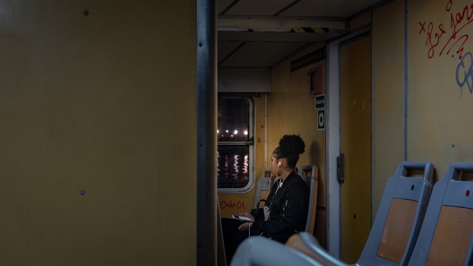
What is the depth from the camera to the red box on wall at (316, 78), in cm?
612.5
